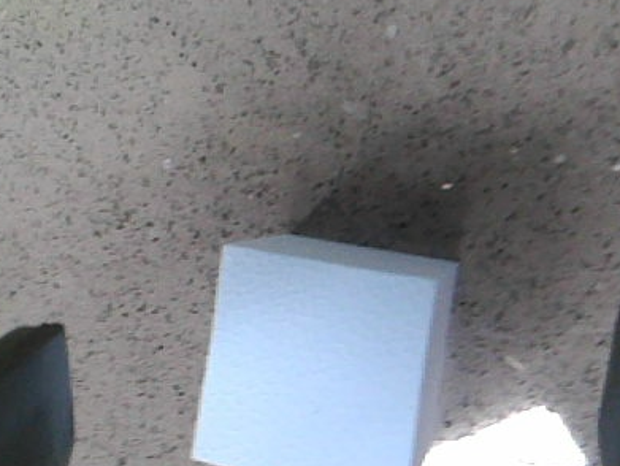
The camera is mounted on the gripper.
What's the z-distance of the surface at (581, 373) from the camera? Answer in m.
Around 0.246 meters.

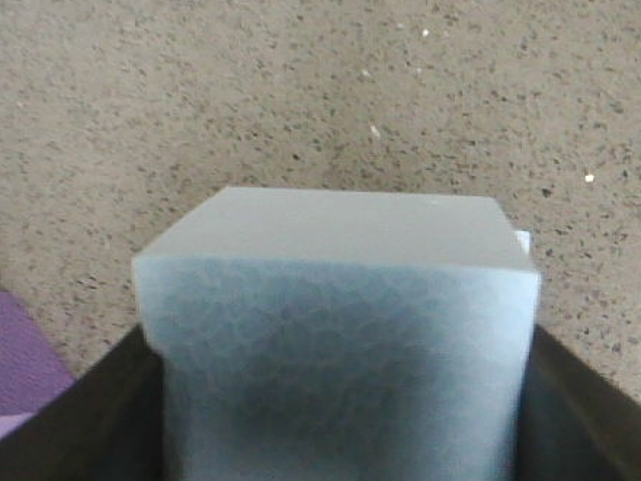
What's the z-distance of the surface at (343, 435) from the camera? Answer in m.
Around 0.103 meters.

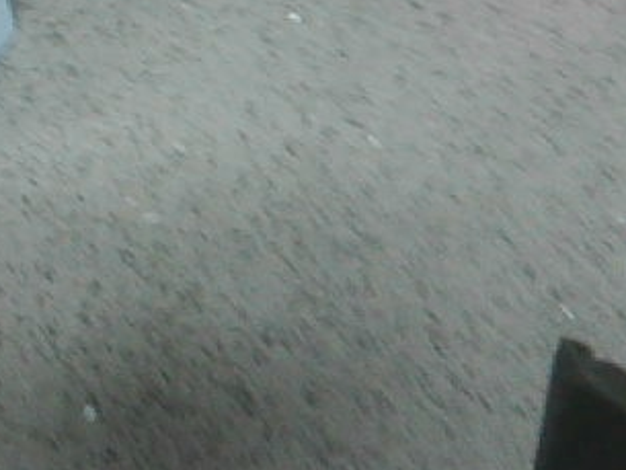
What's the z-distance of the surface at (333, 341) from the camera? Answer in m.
Around 0.318 meters.

